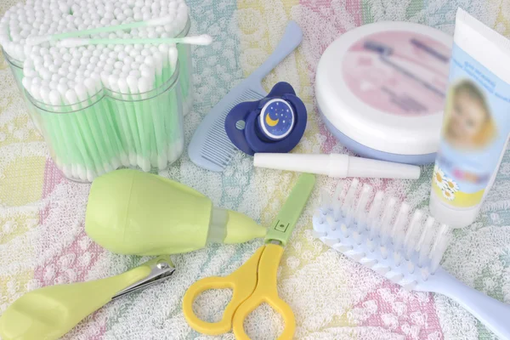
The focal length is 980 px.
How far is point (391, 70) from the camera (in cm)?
54.5
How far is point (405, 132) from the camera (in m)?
0.52
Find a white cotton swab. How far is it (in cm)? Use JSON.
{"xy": [133, 41], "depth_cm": 50.0}
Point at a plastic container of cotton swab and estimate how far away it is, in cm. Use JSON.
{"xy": [111, 118], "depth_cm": 51.1}
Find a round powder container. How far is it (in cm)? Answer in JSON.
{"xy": [385, 90], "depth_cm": 53.6}
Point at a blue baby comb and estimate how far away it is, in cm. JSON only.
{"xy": [249, 89], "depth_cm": 57.2}
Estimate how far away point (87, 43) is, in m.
0.50
